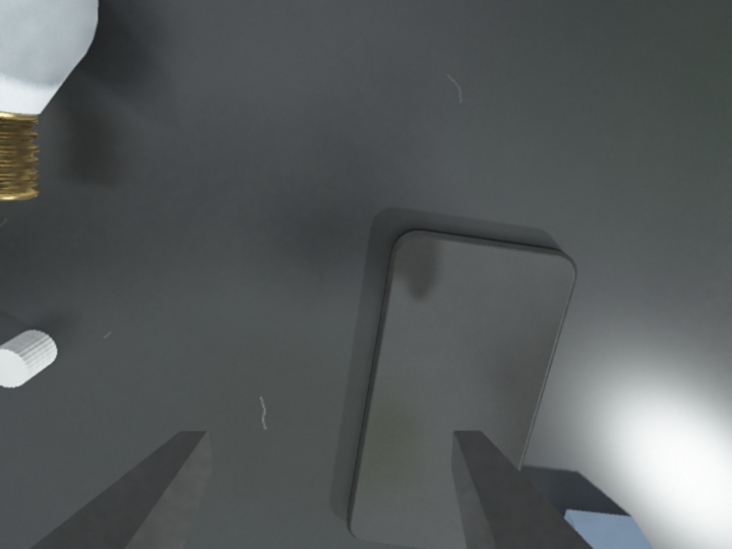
**Question:** Depth estimate for the phone at pixel (451, 374), please. Report lengths in centimeters. Round it.
**Answer:** 19

**Question:** How far away does the cap at pixel (25, 357) sit from the point where this was shot? Report lengths in centimeters. Round it.
**Answer:** 18

**Question:** How far apart are the phone at pixel (451, 374) and point (189, 148) in real space, point to point? Report lengths in centimeters. Round it.
**Answer:** 13

**Question:** Depth to point (530, 444), please. Report lengths in centimeters. Round it.
**Answer:** 21

**Question:** depth check: point (129, 99) vs point (227, 514), which is farther
**Answer:** point (227, 514)

